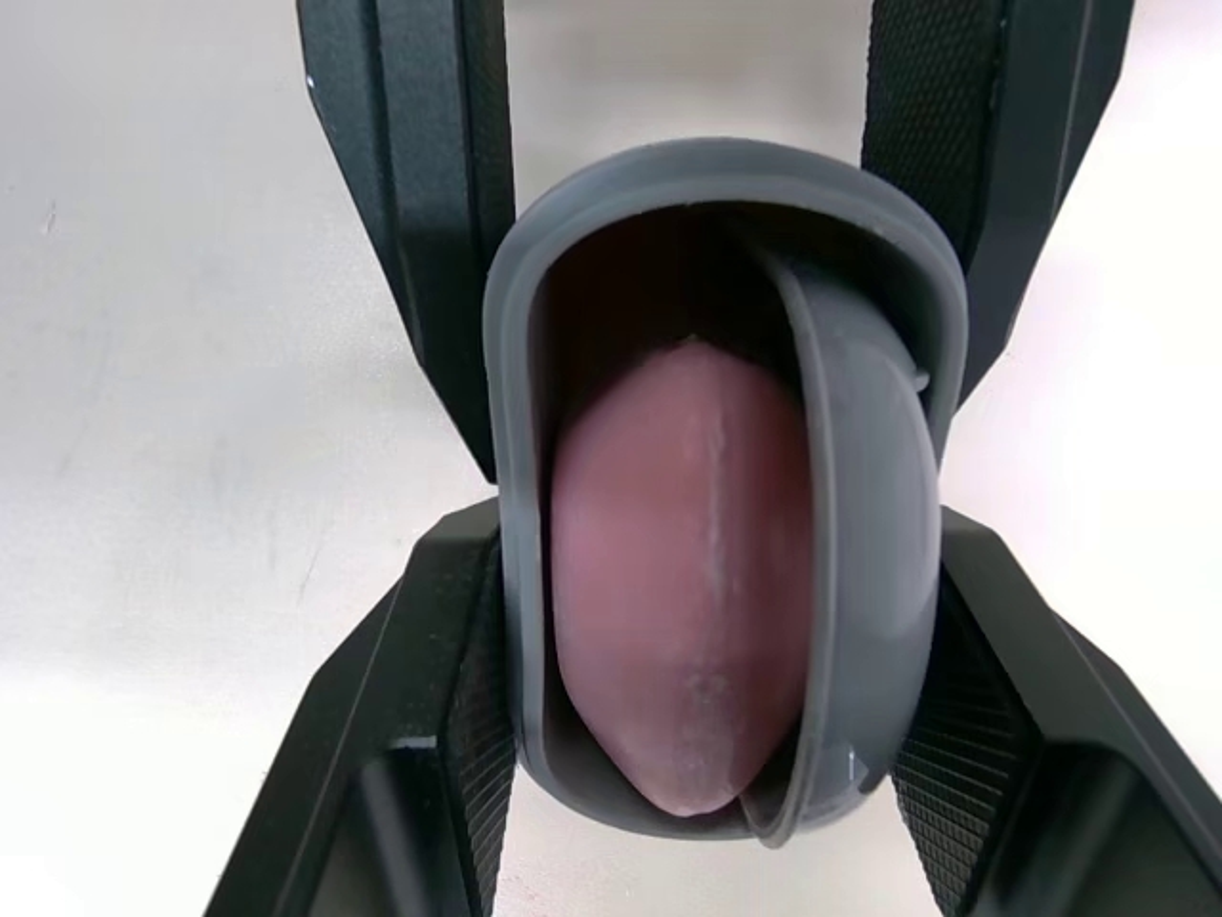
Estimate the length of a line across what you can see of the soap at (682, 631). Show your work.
Real size ≈ 4.2 cm
Edge pixels: (682, 344), (682, 814)
Apparent size = 814 - 344 = 470 px
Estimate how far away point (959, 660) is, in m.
0.064
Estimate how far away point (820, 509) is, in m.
0.056
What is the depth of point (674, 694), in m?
0.060
